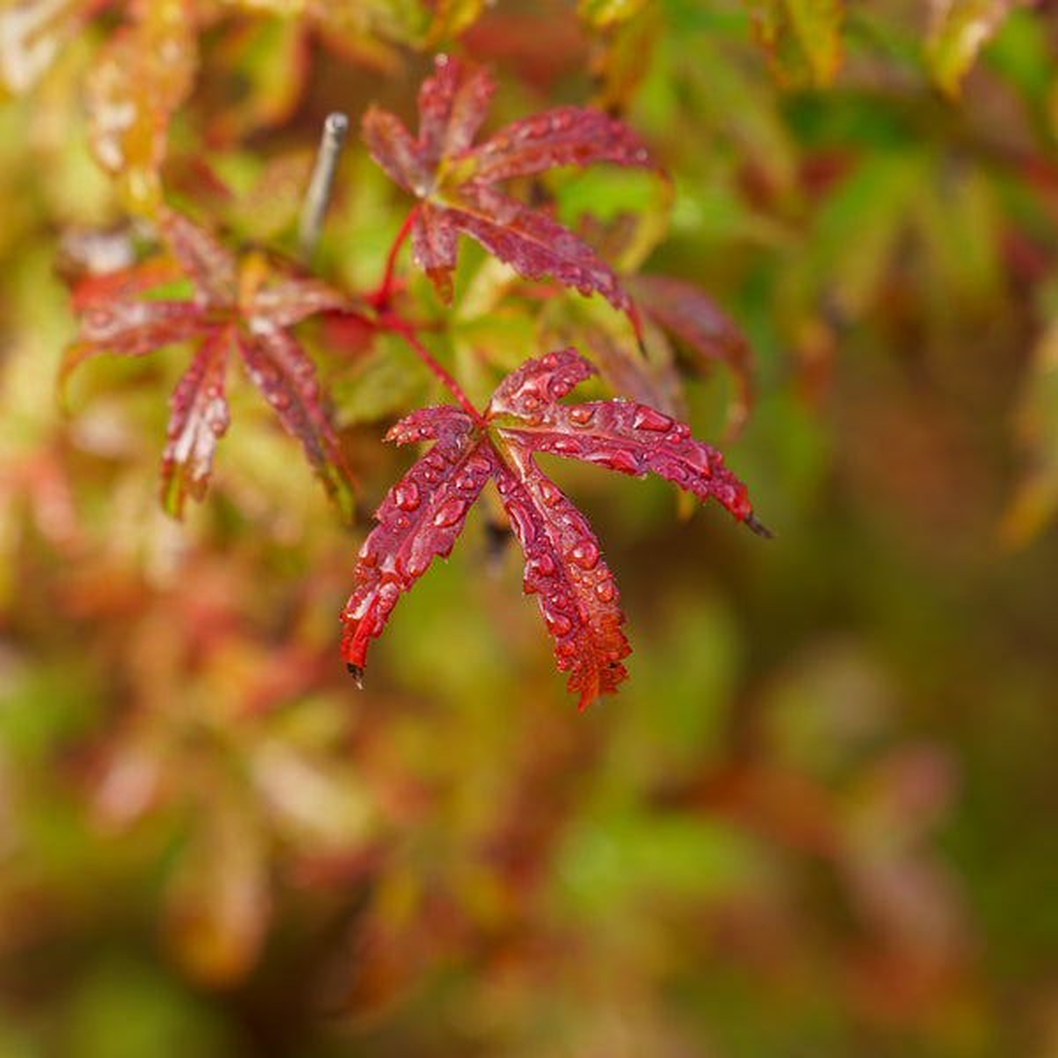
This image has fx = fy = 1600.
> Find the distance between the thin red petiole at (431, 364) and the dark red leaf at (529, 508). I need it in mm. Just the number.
29
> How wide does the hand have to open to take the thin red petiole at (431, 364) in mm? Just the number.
1
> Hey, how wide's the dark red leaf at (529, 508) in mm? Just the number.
38
